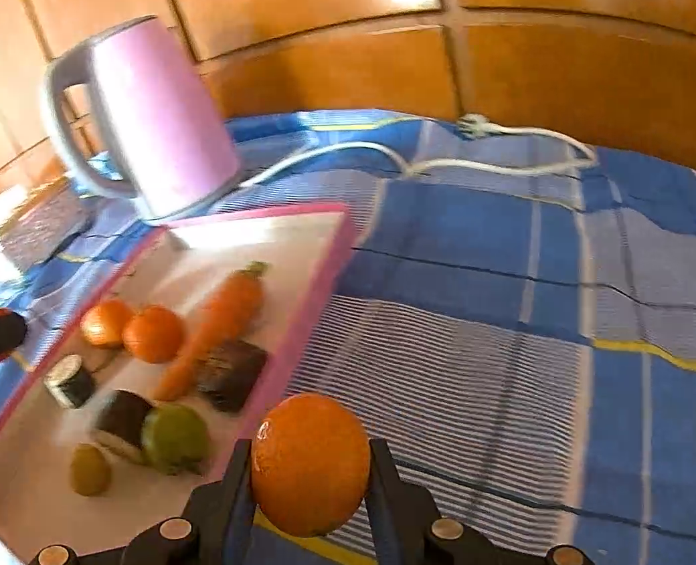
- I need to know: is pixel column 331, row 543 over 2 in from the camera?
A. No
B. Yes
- B
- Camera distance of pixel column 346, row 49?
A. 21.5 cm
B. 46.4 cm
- B
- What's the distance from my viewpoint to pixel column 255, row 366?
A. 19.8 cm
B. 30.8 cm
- A
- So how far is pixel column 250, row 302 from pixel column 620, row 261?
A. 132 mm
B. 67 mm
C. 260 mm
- C
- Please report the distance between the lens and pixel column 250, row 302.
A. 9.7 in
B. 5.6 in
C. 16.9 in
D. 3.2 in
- A
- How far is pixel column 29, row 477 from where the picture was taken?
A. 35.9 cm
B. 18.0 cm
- B
